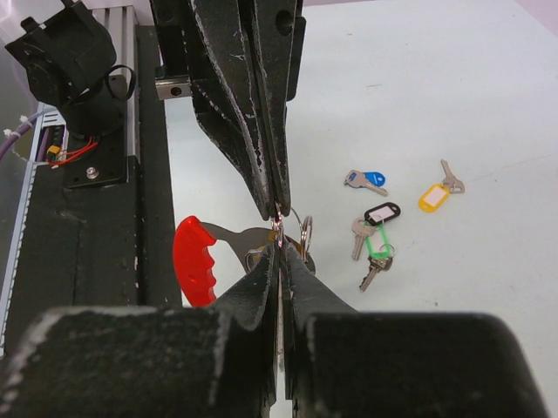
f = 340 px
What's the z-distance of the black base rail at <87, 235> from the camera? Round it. roughly 36 cm
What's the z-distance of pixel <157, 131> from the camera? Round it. roughly 46 cm
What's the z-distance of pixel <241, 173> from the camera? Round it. roughly 16 cm
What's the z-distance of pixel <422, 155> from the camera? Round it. roughly 44 cm
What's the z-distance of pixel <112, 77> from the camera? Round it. roughly 47 cm
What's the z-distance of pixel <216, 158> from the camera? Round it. roughly 43 cm
